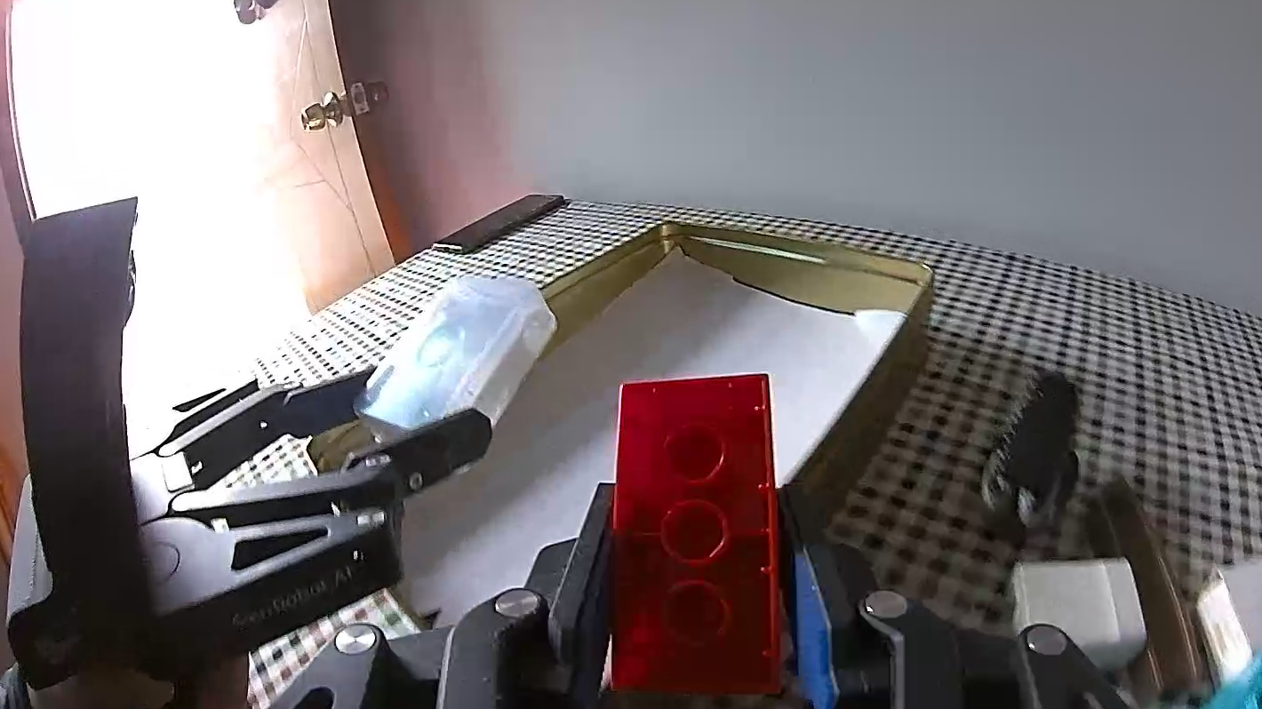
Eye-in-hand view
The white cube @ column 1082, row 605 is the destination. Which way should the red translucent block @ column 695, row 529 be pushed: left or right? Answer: right
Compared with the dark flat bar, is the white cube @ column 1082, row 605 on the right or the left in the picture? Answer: right
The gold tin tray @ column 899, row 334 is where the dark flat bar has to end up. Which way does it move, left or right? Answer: right
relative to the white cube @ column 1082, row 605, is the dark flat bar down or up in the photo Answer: up
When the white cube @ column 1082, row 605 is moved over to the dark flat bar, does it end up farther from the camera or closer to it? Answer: farther
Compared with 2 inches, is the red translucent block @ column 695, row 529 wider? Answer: nope
